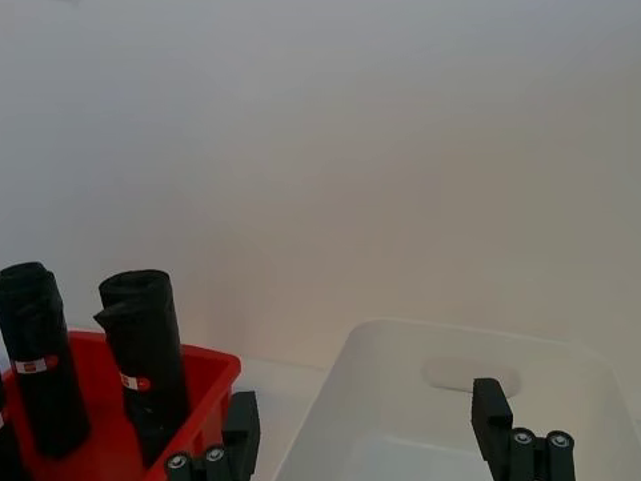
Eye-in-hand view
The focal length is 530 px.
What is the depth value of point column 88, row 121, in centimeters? About 51.9 cm.
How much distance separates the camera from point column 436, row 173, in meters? The camera is 0.435 m from point column 436, row 173.
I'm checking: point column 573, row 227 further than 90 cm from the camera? No
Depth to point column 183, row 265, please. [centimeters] 54.9 cm from the camera.
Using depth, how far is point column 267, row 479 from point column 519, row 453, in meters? Somewhere around 0.328 m.
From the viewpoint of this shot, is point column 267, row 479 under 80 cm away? Yes
